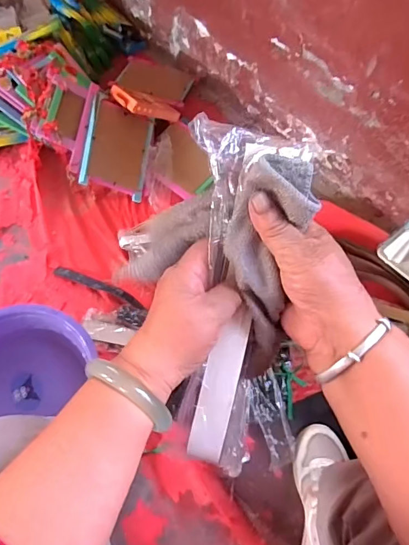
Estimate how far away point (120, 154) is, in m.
0.99
